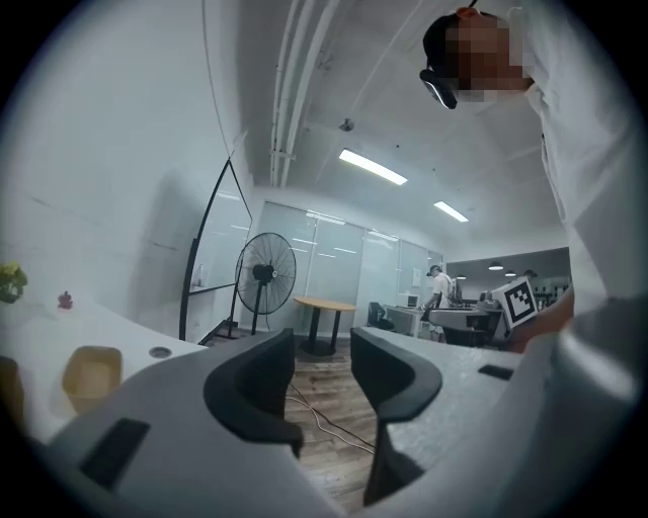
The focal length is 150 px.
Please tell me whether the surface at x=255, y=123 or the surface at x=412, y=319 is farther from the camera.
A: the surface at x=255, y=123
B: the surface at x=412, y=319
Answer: B
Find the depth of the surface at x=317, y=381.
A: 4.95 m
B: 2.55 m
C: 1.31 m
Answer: C
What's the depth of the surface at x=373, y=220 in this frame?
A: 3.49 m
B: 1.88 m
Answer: A
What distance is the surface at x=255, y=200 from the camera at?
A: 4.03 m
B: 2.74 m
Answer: B
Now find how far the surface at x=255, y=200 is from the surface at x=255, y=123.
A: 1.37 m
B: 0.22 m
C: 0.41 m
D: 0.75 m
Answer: A
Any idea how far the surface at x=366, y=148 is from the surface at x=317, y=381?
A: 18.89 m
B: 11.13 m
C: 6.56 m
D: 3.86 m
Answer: D
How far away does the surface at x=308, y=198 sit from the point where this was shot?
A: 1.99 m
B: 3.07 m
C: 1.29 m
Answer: B
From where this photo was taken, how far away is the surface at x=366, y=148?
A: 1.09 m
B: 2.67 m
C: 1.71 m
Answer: B
